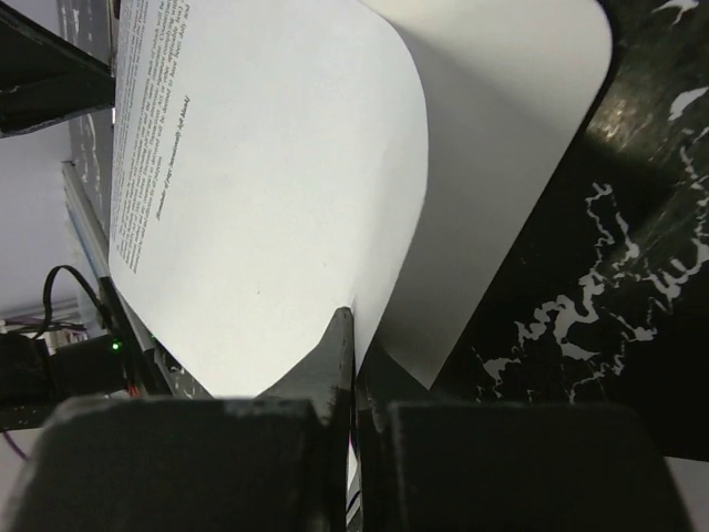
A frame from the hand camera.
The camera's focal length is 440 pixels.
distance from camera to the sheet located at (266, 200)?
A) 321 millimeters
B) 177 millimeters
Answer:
B)
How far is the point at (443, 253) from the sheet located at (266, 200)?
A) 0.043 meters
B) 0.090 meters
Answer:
B)
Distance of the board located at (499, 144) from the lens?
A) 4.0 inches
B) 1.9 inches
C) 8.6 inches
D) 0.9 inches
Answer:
A)
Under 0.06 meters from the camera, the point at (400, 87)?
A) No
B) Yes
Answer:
A)
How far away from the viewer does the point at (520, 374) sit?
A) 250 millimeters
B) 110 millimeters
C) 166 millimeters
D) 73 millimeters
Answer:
B)
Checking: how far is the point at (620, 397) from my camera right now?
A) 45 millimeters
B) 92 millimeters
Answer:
B)
